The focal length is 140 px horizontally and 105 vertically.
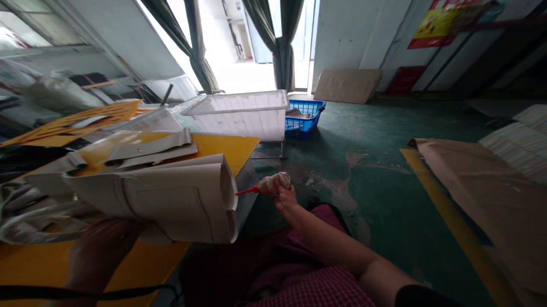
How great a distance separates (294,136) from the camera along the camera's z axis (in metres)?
1.682

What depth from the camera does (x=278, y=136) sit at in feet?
3.509

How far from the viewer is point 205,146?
65.8cm

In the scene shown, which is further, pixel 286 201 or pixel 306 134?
pixel 306 134

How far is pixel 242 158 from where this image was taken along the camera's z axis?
565mm

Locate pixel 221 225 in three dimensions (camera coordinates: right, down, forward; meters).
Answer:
(-0.111, 0.189, 0.275)

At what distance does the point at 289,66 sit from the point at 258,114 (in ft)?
9.076

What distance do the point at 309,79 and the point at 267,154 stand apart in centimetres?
293.9

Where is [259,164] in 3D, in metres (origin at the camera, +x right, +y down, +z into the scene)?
(-0.165, 0.128, 1.382)

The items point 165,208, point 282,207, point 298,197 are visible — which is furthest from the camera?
point 298,197

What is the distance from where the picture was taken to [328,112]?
2.367 m

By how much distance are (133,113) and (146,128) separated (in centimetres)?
36.0

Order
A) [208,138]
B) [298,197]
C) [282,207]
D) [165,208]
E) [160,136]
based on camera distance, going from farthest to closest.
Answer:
[298,197], [160,136], [208,138], [282,207], [165,208]

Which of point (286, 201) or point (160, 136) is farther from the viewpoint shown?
point (160, 136)

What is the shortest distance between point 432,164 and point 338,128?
1.077 m

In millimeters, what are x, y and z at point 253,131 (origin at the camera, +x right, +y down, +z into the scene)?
(-174, -235, 1028)

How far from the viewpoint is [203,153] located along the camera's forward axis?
622 mm

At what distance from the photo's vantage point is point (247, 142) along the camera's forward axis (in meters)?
0.638

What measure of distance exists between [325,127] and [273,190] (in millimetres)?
1887

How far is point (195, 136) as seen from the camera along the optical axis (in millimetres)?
747

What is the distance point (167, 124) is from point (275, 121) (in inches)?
50.90

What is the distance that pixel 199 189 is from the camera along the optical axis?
0.786 feet
